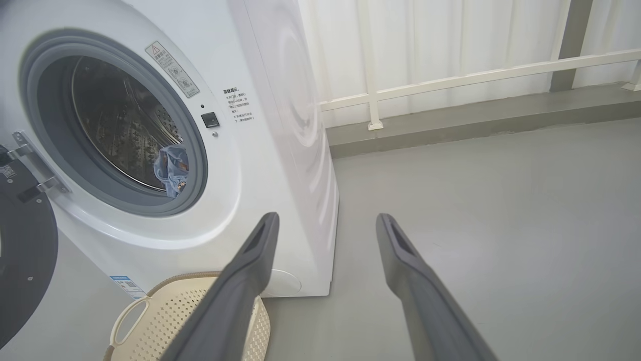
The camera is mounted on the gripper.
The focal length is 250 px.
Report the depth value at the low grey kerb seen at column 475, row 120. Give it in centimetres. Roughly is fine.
around 107 centimetres
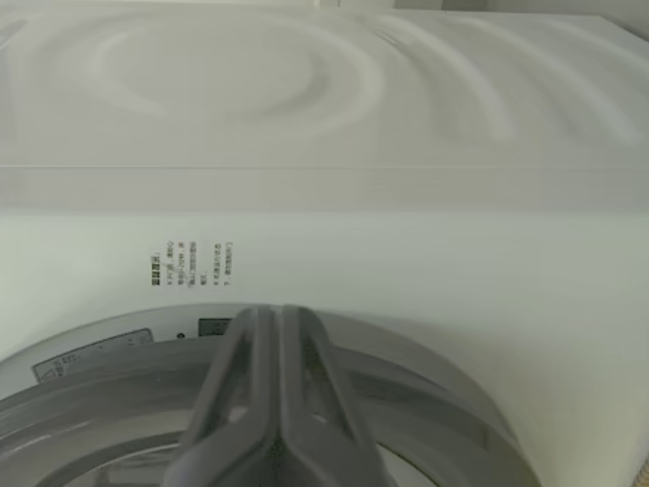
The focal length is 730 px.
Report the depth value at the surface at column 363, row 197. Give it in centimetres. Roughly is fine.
around 42 centimetres
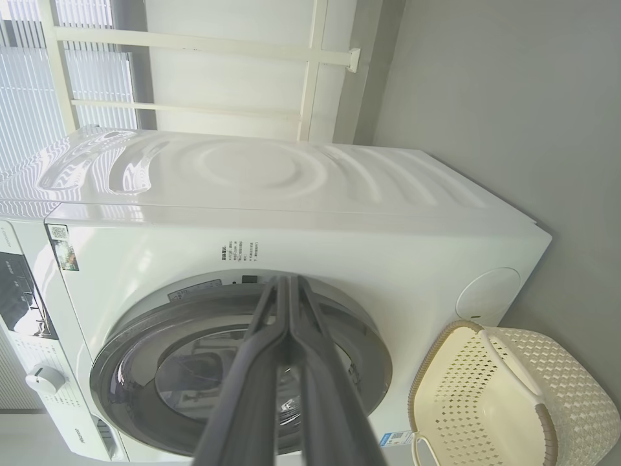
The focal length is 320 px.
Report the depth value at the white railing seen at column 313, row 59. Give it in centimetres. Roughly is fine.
around 116 centimetres
